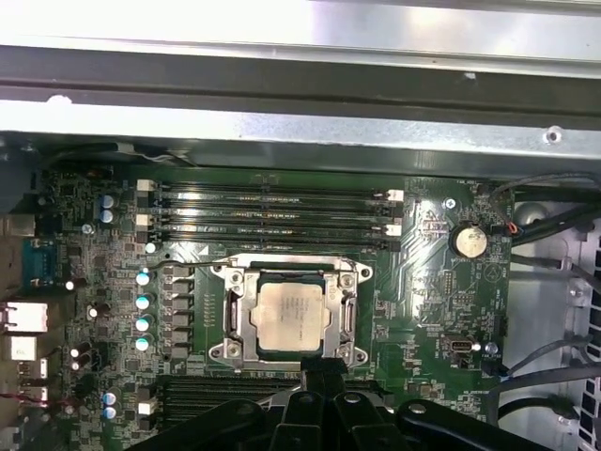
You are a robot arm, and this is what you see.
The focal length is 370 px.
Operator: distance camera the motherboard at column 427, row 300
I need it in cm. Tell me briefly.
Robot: Around 24.6cm.
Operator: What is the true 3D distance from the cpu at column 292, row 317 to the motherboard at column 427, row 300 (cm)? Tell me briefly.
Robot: 9.0cm
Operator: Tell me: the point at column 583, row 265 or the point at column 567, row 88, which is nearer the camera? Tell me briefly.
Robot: The point at column 567, row 88 is closest.
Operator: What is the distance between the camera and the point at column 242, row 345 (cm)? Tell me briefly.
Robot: I'd say 23.9cm.
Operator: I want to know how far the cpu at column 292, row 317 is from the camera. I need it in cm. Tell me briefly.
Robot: Depth: 23.4cm.
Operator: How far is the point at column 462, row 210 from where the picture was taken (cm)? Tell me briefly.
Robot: Close to 24.3cm.
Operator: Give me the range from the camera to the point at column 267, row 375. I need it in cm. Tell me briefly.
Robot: Close to 24.4cm.
